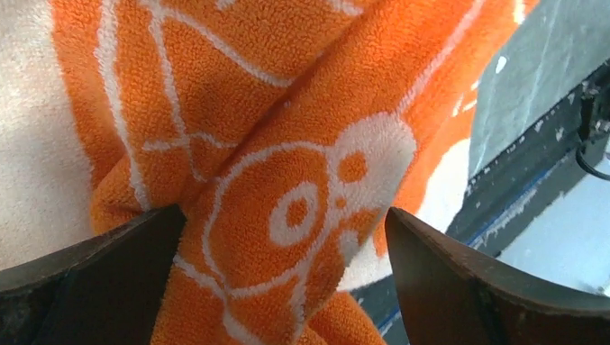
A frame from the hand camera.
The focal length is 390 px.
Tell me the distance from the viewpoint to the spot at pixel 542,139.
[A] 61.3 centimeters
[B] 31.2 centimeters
B

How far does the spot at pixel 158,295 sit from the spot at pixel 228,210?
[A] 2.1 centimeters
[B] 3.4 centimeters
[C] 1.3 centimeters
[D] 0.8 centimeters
B

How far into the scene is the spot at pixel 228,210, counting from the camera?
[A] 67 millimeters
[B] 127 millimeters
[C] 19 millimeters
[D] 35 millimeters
B

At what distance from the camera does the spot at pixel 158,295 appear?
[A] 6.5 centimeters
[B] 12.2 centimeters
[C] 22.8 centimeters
B

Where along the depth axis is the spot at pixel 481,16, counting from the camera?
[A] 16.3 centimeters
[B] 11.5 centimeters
B

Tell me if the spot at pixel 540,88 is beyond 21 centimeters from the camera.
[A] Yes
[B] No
A

